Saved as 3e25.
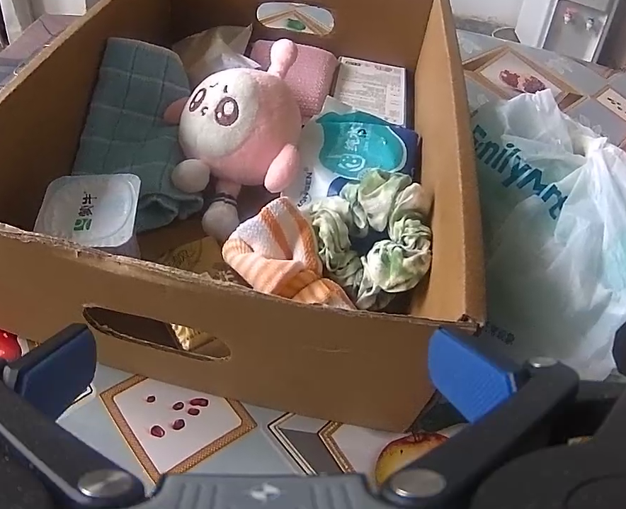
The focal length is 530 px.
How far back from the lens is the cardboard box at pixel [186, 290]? 22 centimetres
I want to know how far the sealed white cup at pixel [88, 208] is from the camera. 32 centimetres
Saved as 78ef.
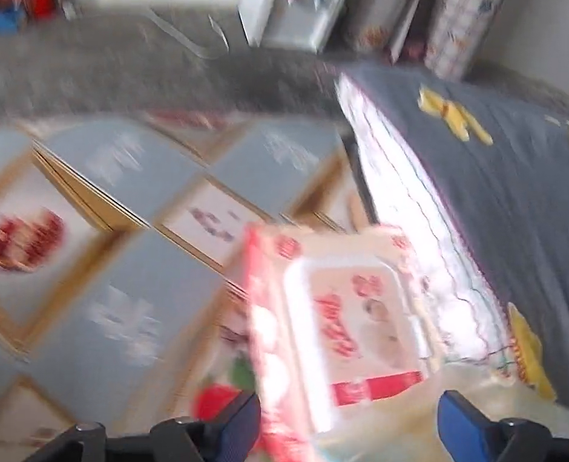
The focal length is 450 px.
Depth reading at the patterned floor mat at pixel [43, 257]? 29 centimetres
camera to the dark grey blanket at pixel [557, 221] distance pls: 38 centimetres
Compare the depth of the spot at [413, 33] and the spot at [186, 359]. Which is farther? The spot at [413, 33]
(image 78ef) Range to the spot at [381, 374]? 24 centimetres
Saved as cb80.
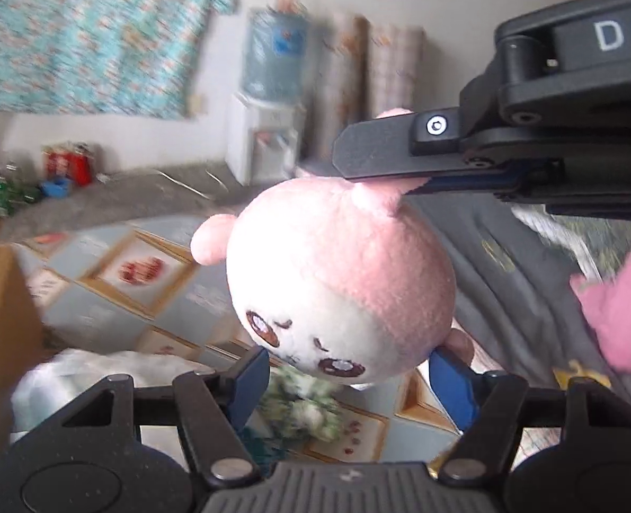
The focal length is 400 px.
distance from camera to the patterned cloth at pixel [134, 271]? 48 centimetres
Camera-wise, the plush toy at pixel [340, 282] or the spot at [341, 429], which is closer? The plush toy at pixel [340, 282]
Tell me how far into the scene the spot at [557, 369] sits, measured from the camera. 37 centimetres
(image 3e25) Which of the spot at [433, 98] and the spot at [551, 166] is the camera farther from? The spot at [433, 98]
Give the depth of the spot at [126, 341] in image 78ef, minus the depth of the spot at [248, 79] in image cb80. -126 centimetres
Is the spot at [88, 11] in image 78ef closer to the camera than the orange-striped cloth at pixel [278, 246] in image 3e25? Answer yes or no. No
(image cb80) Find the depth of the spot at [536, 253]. 56 centimetres
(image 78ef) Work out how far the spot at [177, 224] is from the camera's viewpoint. 33 centimetres
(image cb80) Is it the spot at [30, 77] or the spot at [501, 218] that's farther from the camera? The spot at [30, 77]
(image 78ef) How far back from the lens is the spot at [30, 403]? 23 centimetres
